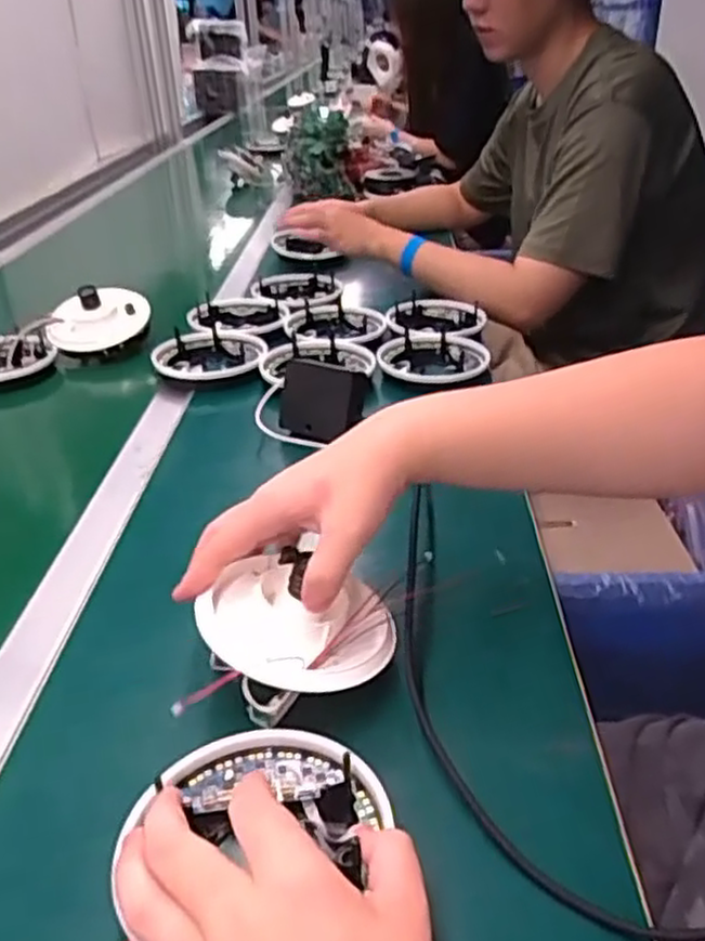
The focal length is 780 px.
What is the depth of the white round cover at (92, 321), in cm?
98.3
